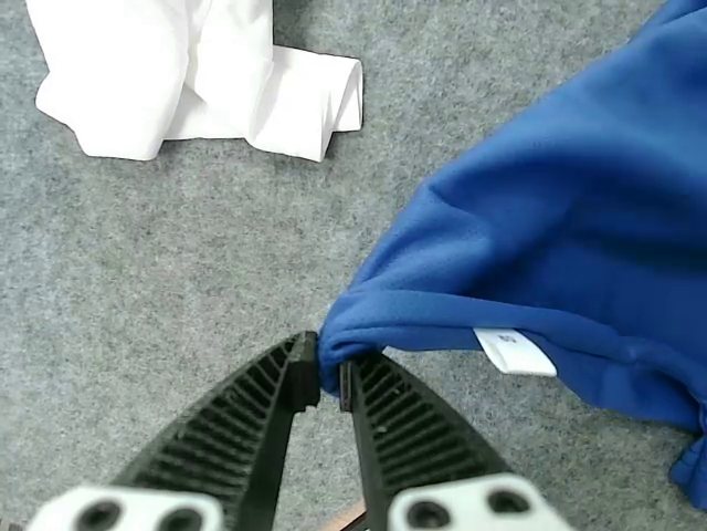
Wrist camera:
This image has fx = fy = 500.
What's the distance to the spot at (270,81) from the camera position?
It's 20.5 cm away.
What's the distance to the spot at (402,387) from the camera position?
It's 10.8 cm away.
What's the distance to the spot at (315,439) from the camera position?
It's 23.1 cm away.
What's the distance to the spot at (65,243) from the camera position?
It's 24.1 cm away.
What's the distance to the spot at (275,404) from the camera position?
It's 10.4 cm away.
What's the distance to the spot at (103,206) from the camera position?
It's 23.7 cm away.
